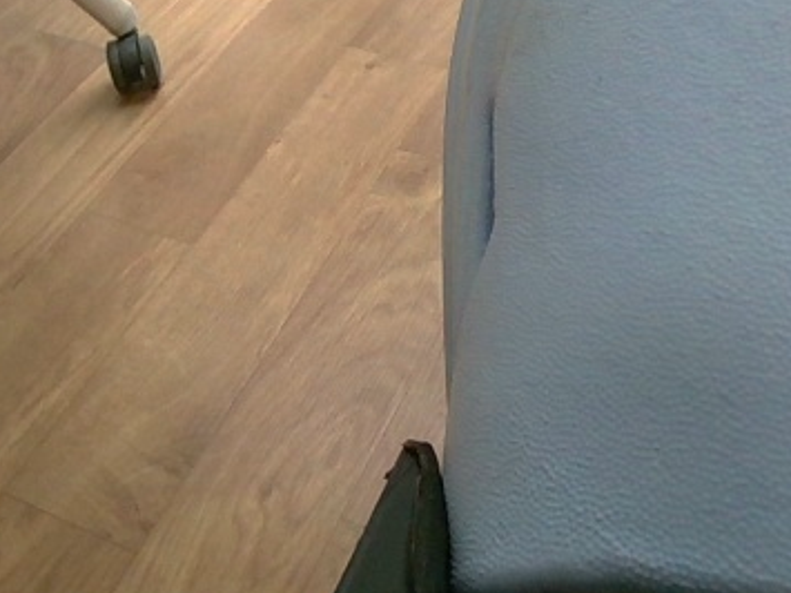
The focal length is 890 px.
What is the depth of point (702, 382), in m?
0.07
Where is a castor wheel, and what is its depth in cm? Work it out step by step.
Location: (132, 56)
Edges: (126, 33), (141, 92)
Apparent size = √((141 - 126)² + (92 - 33)²) = 61 px
Physical size ≈ 5.4 cm
Distance = focal length · physical size / apparent size = 890 · 5.4 / 61 = 78.8 cm
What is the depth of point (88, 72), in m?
0.88
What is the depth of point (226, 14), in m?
0.93
